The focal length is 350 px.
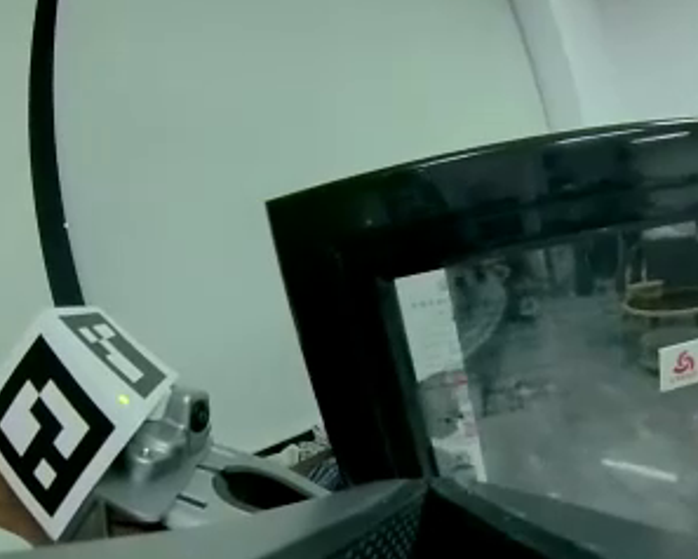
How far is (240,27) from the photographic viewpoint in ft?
2.713

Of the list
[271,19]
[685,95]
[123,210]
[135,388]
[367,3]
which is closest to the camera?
[135,388]

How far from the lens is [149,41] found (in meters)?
0.733

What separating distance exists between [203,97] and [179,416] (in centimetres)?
82.5

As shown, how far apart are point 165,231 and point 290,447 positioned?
1.823 feet

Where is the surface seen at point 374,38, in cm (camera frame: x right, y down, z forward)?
(5.1, -75.1, 100.4)

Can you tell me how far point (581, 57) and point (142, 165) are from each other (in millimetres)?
1825

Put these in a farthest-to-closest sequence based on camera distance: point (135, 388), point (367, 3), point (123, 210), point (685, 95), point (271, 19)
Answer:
point (685, 95)
point (367, 3)
point (271, 19)
point (123, 210)
point (135, 388)

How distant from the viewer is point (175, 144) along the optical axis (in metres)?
0.767

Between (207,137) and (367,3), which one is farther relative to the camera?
(367,3)

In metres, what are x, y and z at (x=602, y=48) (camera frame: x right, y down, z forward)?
(1.386, -1.404, 1.528)

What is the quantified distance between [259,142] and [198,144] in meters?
0.142

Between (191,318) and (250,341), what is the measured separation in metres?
0.140

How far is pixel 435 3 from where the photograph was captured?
1.129m

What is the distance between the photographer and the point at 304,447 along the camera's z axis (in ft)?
2.500

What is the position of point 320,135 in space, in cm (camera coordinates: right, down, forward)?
(-8.2, -37.7, 91.7)

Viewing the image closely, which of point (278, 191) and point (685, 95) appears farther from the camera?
point (685, 95)

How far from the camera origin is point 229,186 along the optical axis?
2.677 ft

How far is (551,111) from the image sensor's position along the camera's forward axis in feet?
4.454

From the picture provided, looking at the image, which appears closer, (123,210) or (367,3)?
(123,210)

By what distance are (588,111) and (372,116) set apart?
1068mm

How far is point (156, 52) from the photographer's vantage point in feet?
2.431

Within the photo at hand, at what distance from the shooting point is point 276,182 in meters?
0.863
